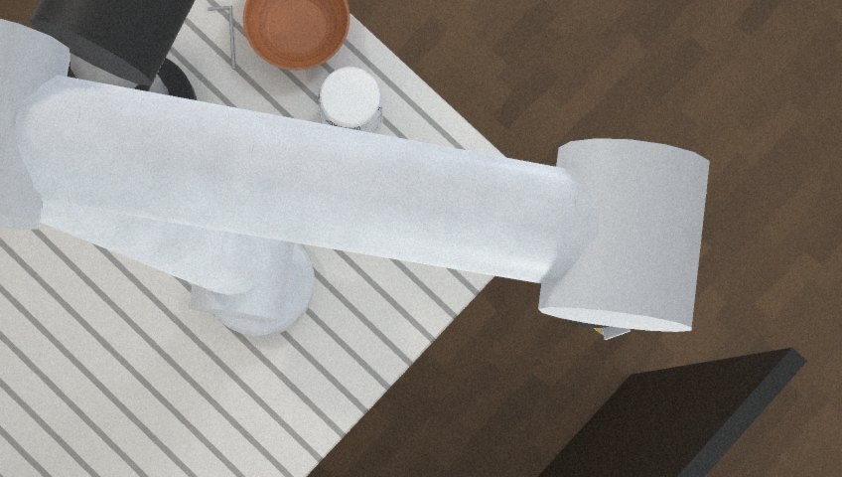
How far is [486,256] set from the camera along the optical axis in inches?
29.37

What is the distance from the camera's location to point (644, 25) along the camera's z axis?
2.162 meters

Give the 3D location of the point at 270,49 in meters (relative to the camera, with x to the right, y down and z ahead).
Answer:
(-0.179, -0.225, 1.478)

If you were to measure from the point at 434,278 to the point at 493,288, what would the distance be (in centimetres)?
64.3

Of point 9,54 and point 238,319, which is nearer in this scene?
point 9,54

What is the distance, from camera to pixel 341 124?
4.496ft

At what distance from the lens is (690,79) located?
2.150 meters

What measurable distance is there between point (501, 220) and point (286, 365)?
74.9 centimetres

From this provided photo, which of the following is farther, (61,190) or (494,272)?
(494,272)

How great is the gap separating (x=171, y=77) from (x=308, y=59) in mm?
162

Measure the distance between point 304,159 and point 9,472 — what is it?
86.3cm

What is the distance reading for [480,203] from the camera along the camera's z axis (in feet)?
2.406

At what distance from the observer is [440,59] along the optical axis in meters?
2.144

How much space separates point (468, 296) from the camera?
4.773 ft

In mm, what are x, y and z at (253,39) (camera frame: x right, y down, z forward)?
(-197, -235, 1466)

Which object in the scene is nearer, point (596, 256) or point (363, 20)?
point (596, 256)

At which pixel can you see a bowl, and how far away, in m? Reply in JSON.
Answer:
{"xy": [296, 31], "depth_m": 1.490}

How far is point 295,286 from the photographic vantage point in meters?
1.416
